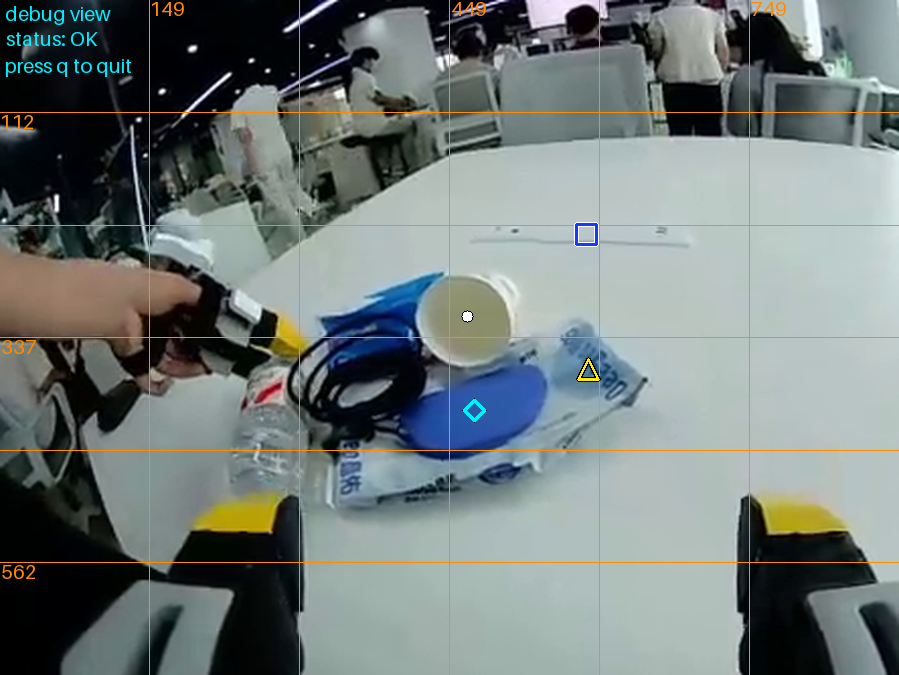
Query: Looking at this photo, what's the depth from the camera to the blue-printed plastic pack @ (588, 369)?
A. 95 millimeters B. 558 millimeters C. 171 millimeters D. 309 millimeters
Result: D. 309 millimeters
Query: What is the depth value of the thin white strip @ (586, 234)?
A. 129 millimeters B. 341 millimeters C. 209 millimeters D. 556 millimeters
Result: D. 556 millimeters
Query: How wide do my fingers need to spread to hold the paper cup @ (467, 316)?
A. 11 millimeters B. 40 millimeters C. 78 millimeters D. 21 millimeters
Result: C. 78 millimeters
